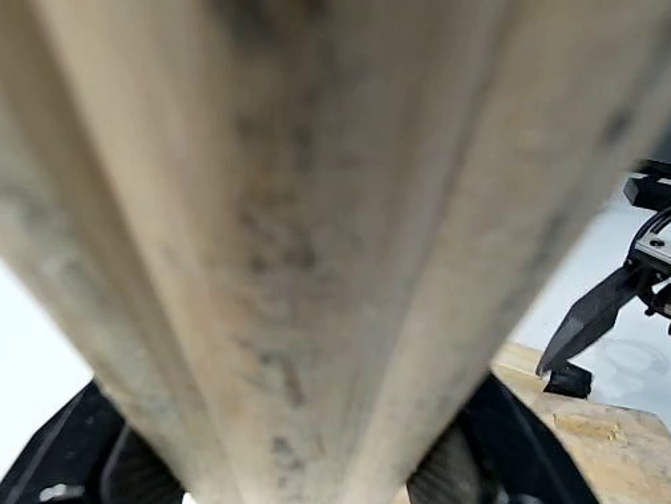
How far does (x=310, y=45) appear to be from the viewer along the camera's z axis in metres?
0.032

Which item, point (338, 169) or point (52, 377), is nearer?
point (338, 169)

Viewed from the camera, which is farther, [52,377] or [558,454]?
[52,377]

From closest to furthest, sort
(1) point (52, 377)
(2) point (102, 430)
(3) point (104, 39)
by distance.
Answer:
(3) point (104, 39), (2) point (102, 430), (1) point (52, 377)

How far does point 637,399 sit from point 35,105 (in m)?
0.395

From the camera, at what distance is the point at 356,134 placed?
0.035 m

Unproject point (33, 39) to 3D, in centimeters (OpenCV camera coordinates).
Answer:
(-2.4, -1.7, 3.3)

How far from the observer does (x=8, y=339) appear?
0.277 metres

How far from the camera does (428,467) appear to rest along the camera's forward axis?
0.064 metres

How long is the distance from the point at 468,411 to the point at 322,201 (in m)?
0.043

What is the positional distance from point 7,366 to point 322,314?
312 millimetres

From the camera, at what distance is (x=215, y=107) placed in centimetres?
3.3

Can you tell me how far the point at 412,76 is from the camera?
3.4 centimetres

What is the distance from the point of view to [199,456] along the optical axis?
0.196 feet

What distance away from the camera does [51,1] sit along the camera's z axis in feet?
0.106

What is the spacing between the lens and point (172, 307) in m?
0.045

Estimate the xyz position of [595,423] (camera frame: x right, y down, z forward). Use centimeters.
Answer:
(15.9, 10.5, 24.7)

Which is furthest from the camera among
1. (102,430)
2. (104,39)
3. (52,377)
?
(52,377)

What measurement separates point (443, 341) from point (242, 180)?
0.031m

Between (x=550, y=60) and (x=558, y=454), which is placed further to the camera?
(x=558, y=454)

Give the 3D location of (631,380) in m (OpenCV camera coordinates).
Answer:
(0.237, 0.104, 0.329)

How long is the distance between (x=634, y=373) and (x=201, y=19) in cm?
41.7
